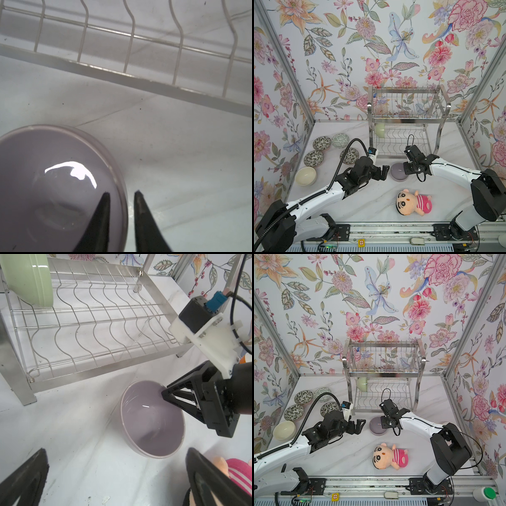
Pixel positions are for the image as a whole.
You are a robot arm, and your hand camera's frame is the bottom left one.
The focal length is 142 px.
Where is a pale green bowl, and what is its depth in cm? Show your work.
Pixel: (29, 278)
Edge pixels: (6, 280), (51, 280)
Span in the image = 51 - 6 = 45 px
Real span: about 7.1 cm
Distance from the camera = focal length * real span / span in the image = 142 * 7.1 / 45 = 22.4 cm
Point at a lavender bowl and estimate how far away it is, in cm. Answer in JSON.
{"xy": [153, 419], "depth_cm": 27.5}
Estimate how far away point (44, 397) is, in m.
0.24
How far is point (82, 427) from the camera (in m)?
0.24
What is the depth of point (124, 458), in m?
0.24
